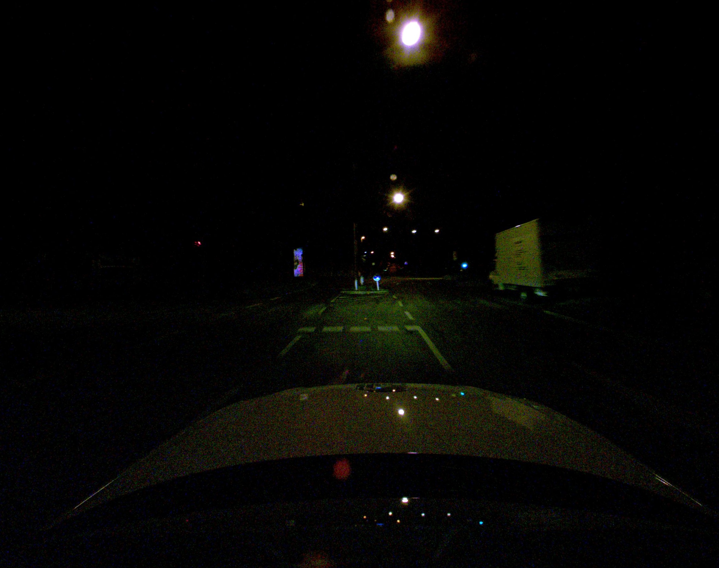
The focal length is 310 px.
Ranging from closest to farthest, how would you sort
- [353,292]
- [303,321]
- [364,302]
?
[303,321], [364,302], [353,292]

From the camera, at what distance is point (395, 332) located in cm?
714

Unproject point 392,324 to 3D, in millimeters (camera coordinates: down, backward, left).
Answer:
(1068, -8404, -892)

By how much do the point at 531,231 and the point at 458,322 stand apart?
16.2ft

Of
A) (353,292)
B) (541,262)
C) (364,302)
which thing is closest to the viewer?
(541,262)

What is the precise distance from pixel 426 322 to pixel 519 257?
584cm

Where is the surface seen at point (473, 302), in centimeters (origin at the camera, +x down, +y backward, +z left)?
(76, -1247, -467)

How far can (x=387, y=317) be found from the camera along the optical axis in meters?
9.34

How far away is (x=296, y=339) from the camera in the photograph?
688cm

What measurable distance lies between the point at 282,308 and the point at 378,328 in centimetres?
564

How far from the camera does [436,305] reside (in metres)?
11.8

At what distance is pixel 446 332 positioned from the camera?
7.08 meters

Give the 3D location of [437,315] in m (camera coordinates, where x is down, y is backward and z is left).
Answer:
(0.95, -9.51, -2.40)

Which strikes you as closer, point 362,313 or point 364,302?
point 362,313

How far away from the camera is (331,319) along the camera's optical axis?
9.21 metres

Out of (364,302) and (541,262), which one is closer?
(541,262)

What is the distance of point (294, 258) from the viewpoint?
1462 inches

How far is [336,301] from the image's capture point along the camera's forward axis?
14184 millimetres

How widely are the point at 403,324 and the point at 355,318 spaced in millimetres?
1624

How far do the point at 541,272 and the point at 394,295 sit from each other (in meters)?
7.31

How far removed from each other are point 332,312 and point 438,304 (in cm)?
418

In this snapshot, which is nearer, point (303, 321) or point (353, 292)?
point (303, 321)

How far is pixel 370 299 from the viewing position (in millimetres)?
14625
